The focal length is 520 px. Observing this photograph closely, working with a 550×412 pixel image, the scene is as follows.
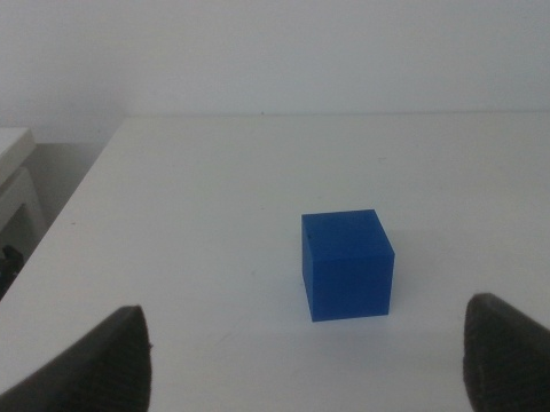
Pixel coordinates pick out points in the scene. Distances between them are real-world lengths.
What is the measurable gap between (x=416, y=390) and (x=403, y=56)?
42.1 cm

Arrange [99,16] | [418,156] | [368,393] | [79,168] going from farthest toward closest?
1. [79,168]
2. [99,16]
3. [418,156]
4. [368,393]

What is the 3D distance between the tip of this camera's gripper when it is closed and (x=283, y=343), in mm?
209

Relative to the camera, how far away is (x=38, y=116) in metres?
0.66

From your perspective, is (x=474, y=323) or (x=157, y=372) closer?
(x=474, y=323)

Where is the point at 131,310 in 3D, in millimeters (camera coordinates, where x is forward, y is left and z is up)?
(114, 31, -23)

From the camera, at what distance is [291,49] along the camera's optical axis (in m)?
0.60

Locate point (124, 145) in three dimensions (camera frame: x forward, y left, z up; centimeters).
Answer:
(58.8, 16.8, 6.7)

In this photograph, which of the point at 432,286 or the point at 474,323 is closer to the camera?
the point at 474,323

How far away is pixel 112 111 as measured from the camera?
0.65 metres

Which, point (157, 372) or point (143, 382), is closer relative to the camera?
point (143, 382)

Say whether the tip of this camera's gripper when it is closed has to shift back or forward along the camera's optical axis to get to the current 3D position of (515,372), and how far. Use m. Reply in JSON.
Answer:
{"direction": "back", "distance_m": 0.026}

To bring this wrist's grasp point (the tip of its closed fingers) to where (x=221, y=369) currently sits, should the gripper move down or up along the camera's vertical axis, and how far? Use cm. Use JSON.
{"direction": "down", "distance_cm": 6.5}

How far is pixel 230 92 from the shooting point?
0.63 m

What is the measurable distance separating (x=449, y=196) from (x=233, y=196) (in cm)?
19.7

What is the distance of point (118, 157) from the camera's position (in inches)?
22.12

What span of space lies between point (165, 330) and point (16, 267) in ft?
0.73

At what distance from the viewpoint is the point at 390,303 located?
1.141ft

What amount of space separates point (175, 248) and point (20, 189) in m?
0.29

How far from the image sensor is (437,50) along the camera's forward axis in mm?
591

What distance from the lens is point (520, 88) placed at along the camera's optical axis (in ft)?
2.00

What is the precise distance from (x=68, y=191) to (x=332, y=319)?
498 mm

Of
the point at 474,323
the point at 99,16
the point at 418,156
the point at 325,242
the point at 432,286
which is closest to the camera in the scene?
the point at 474,323

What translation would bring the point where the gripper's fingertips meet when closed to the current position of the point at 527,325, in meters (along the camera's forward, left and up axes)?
(-0.023, -0.039, 0.009)

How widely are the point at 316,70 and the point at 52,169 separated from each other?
1.211 feet

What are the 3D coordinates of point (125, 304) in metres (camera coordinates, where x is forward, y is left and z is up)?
(0.359, 0.102, -0.068)

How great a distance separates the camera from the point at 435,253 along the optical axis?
39.3 centimetres
